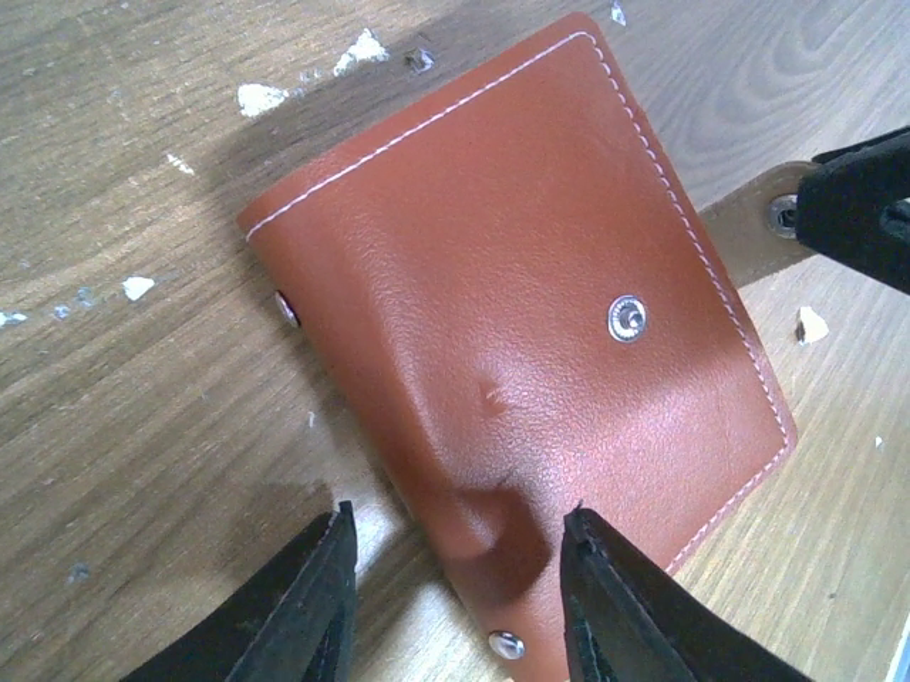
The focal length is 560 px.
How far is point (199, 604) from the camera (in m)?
0.086
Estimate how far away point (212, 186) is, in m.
0.091
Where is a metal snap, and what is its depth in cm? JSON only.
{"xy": [627, 318], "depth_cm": 10.4}
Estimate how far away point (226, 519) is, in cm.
8.9
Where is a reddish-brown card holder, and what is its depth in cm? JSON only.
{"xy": [452, 255], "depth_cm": 9.1}
